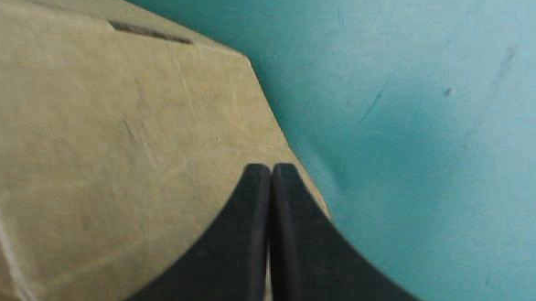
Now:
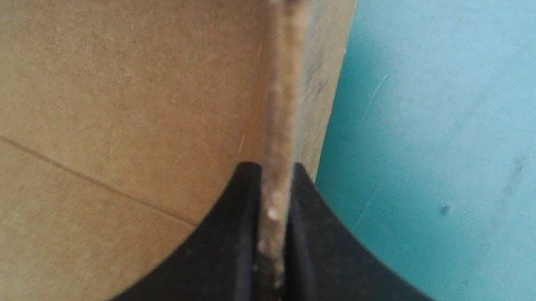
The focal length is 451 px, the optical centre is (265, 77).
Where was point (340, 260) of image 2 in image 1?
on the gripper
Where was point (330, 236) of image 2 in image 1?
on the gripper
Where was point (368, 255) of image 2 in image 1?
on the gripper
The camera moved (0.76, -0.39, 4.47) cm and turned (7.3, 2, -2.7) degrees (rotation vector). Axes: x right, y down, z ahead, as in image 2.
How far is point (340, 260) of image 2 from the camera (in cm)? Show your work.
In image 1: it moves with the camera, so can't triangulate
Depth by eye ≈ 7.5 cm
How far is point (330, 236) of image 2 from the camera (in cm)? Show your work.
In image 1: it moves with the camera, so can't triangulate
Depth by eye ≈ 8.4 cm
